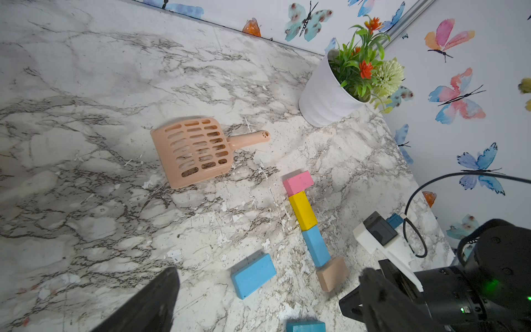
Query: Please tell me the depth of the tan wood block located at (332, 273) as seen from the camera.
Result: The depth is 31 centimetres.
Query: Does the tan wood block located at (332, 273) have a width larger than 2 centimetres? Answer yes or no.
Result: yes
